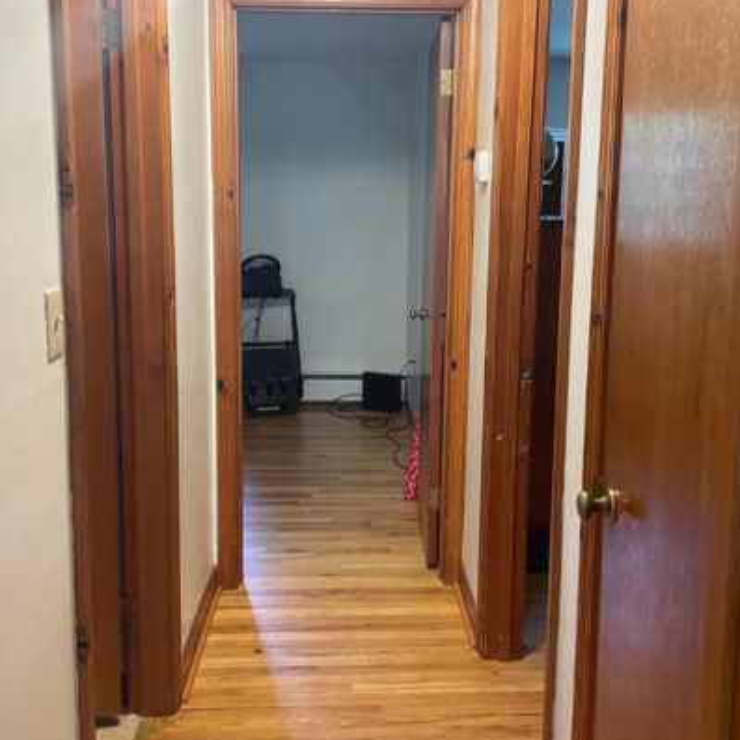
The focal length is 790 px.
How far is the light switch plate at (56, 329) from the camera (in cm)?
111.5
